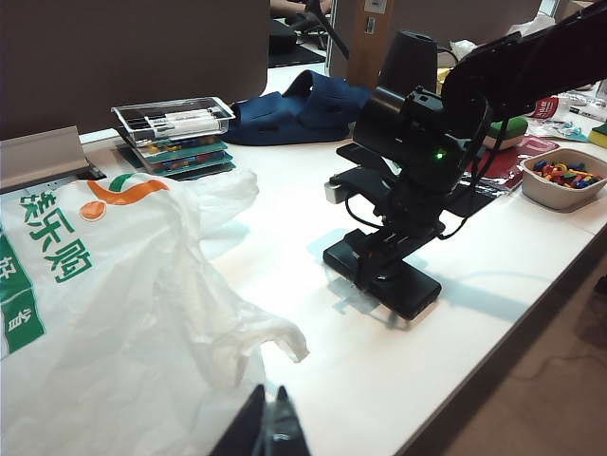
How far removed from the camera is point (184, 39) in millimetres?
776

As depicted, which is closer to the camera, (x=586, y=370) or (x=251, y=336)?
(x=251, y=336)

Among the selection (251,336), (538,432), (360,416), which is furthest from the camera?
(538,432)

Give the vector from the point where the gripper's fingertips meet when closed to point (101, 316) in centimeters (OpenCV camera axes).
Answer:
(-12.5, 1.8, 18.2)

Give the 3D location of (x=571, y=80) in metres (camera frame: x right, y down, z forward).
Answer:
(0.194, -0.111, 0.323)

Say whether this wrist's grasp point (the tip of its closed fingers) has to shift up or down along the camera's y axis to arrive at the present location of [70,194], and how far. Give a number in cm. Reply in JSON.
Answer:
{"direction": "up", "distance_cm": 6.4}

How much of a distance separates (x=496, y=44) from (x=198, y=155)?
1.559 ft

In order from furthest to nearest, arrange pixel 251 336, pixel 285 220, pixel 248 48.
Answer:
pixel 248 48, pixel 285 220, pixel 251 336

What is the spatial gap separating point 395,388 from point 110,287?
0.277 m

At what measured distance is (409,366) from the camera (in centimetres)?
43.9

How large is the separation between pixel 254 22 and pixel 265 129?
231 mm

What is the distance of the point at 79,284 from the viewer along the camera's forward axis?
0.935 ft

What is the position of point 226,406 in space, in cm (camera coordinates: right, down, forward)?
(-6.4, 13.2, 32.3)

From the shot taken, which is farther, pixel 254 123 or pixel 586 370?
pixel 586 370

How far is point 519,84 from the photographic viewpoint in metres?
0.339

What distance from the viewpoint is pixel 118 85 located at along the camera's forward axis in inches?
28.98

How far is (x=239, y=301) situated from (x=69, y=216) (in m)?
0.140

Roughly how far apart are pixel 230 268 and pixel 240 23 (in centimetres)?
54.3

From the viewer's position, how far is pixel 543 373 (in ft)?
3.955

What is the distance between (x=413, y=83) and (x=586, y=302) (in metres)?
1.041

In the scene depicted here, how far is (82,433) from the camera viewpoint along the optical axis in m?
0.265

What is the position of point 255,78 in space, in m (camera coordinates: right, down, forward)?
(-0.121, -0.325, 0.929)

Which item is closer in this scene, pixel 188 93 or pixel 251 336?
pixel 251 336

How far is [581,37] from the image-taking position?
0.309 meters

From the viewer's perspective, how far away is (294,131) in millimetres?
821

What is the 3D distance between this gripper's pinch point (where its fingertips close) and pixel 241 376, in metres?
0.201

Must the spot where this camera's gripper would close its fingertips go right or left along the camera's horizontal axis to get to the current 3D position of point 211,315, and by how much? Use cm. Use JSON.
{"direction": "left", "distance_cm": 5.4}
